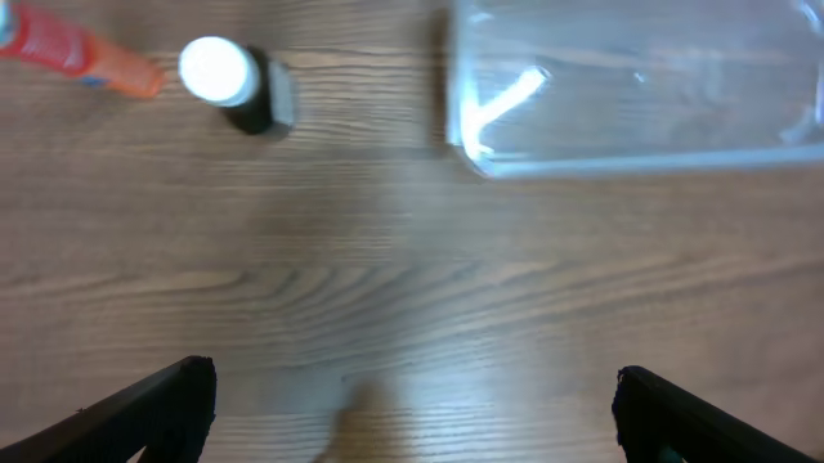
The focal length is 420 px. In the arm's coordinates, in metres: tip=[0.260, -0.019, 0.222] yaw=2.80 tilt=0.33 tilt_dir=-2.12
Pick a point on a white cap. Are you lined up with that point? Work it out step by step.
White cap: pixel (219, 71)
Spot straight below the gripper: (391, 237)
Offset right in the picture: about -0.082 m
Offset up in the picture: about 0.094 m
Picture right, in the arm's axes = (cos(yaw), sin(yaw)) = (cos(2.80), sin(2.80)) = (-0.942, 0.335)
Picture up, in the arm's axes = (-sin(yaw), cos(yaw)) = (-0.335, -0.942)
Move = offset right * picture right + offset up * picture up = -0.082 * (-0.942, 0.335) + 0.094 * (-0.335, -0.942) = (0.046, -0.116) m
Goal = tip + move = (0.260, -0.019) + (0.046, -0.116) = (0.306, -0.135) m
Distance to move = sqrt(0.046^2 + (-0.116)^2) = 0.125 m
Lined up (within 0.02 m)? 0.125 >= 0.02, so no
